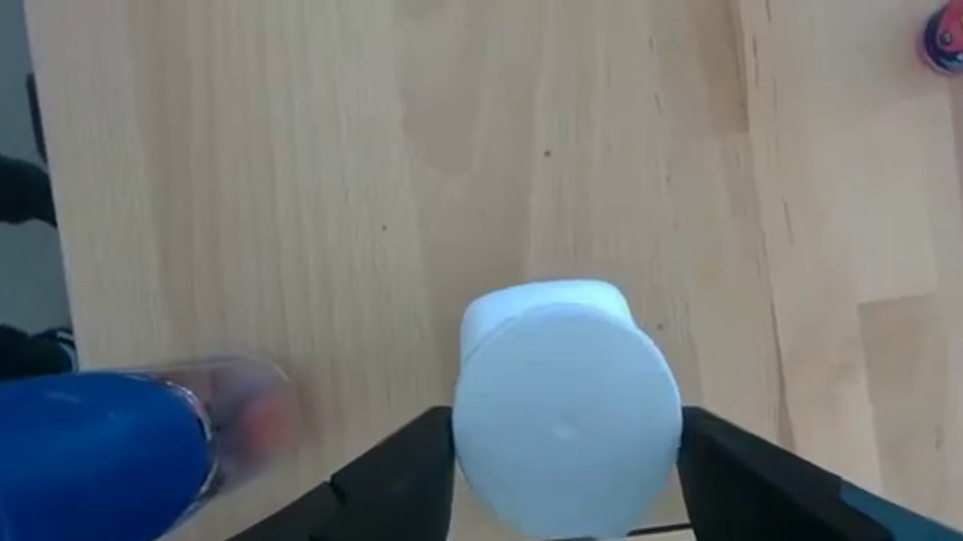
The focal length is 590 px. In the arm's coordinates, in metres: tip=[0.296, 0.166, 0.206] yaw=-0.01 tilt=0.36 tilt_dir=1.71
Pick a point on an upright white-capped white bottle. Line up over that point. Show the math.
Upright white-capped white bottle: at (565, 424)
Going straight down, the gripper lands at: (574, 428)
Gap right in the image ≈ -0.002 m
Gap up in the image ≈ 0.003 m
Image right, in the arm's axes = (cos(yaw), sin(yaw)) = (cos(-0.01), sin(-0.01)) = (1.000, -0.010)
Image up, in the arm's axes = (-sin(yaw), cos(yaw)) = (0.010, 1.000)
Move = gap right · image right + gap up · image up = -0.002 · (1.000, -0.010) + 0.003 · (0.010, 1.000) = (-0.002, 0.003) m
New position = tip + move = (0.296, 0.166) + (-0.002, 0.003) = (0.294, 0.169) m
Distance to move = √((-0.002)² + 0.003²) = 0.004 m
Lined up before the move (within 0.02 m)? 0.004 < 0.02, so yes
